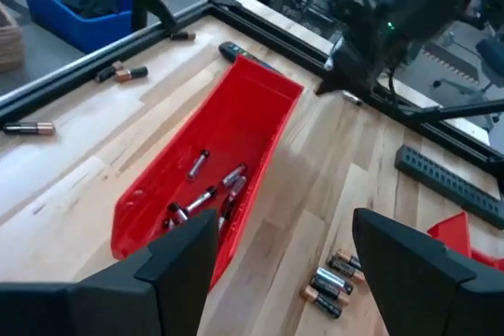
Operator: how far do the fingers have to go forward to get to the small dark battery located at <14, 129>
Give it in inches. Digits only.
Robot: 9.7
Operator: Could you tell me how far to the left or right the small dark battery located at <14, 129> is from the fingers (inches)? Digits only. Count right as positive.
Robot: -11.8
